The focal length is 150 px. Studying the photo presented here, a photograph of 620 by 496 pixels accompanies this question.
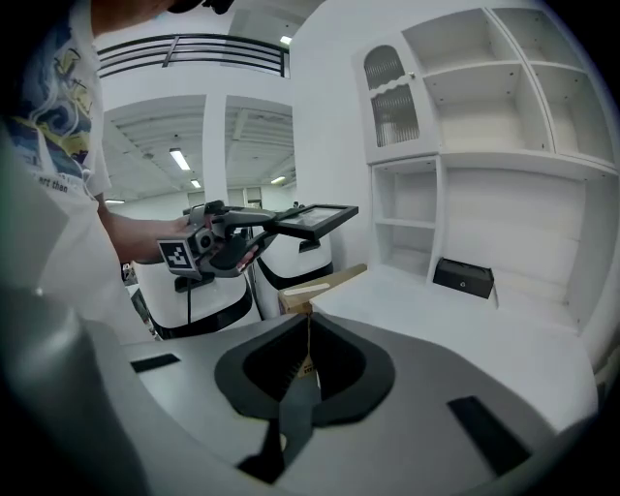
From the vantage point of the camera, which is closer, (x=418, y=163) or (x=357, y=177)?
(x=418, y=163)

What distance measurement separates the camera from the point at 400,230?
75.5 centimetres

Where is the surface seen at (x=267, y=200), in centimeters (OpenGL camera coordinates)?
(-124.2, 128.4, -400.6)

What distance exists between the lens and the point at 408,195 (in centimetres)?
67.1

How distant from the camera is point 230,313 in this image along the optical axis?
2.053 ft

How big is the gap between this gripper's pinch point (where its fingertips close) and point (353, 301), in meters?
0.432

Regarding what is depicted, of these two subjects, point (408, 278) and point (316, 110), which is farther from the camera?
point (316, 110)

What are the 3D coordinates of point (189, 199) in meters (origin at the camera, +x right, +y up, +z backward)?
(-3.957, 1.490, -3.848)

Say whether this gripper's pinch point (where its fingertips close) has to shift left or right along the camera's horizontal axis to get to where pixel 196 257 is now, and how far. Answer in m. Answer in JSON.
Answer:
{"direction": "left", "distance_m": 0.158}

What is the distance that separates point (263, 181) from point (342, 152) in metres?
3.676

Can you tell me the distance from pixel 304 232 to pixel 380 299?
0.431m

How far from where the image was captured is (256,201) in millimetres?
4101

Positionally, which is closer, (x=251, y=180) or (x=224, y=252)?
(x=224, y=252)

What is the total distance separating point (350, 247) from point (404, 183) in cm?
59.0

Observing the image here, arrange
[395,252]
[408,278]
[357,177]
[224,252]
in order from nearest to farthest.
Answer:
[224,252] → [408,278] → [395,252] → [357,177]

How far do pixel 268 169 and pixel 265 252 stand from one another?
12.447ft

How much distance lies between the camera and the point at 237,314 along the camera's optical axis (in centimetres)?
65.8

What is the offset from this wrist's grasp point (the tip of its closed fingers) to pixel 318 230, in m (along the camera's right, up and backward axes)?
(0.016, 0.073, -0.085)

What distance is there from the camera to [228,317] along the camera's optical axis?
2.028 ft

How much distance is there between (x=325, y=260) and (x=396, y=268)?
491 millimetres

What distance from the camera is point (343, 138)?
0.920 metres

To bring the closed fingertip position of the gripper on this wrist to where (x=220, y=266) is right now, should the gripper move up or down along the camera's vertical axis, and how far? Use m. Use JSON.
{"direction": "up", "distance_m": 0.021}

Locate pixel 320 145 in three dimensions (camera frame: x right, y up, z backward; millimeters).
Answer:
(78, 872, -1147)

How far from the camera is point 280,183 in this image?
403.2 centimetres

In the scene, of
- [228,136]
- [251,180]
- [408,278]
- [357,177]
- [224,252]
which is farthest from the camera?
[251,180]

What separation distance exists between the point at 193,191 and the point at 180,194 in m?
0.431

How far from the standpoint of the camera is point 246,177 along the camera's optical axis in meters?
3.929
